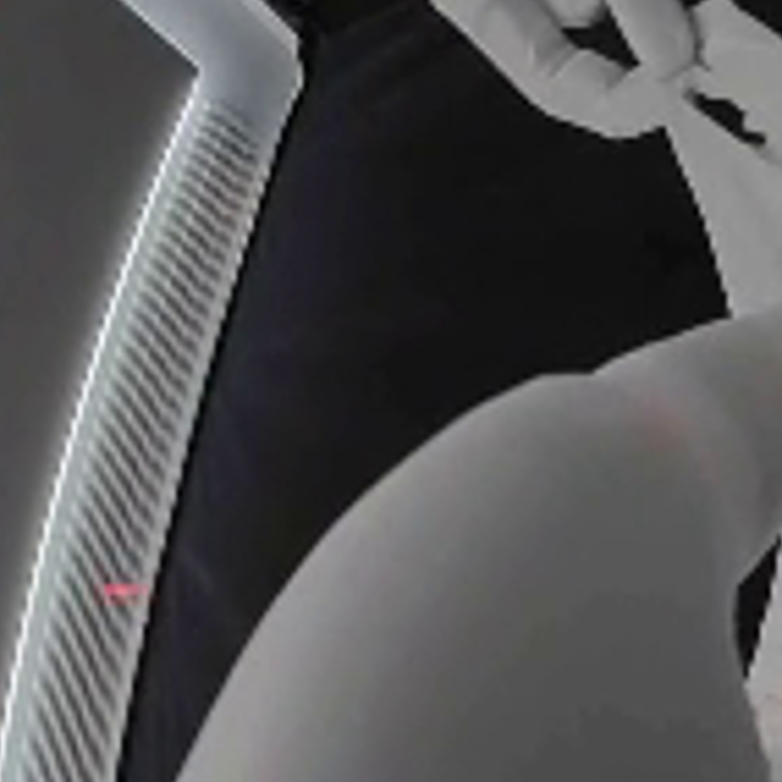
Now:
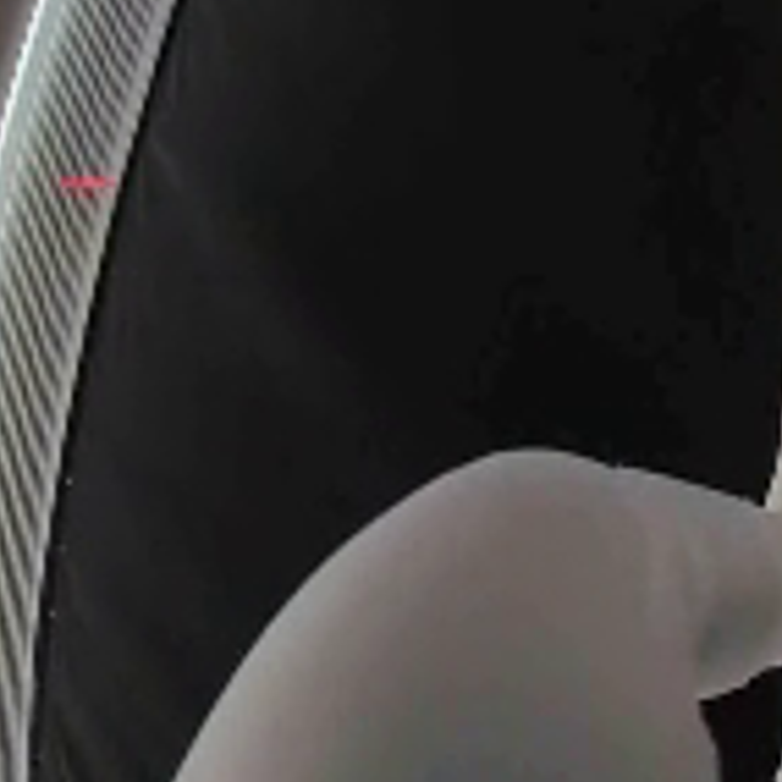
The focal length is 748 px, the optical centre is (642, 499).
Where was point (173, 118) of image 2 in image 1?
[198, 528]
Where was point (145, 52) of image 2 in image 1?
[170, 470]
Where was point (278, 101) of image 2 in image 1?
[292, 507]
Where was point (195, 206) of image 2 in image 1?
[223, 606]
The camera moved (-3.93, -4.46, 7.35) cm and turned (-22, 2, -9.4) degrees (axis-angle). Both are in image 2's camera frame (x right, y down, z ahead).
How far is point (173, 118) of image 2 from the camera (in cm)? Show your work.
In image 1: (198, 528)
Lens distortion: too large to triangulate
Estimated depth ≈ 98.0 cm
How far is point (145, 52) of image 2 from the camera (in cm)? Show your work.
In image 1: (170, 470)
Lens distortion: too large to triangulate
Estimated depth ≈ 102.5 cm
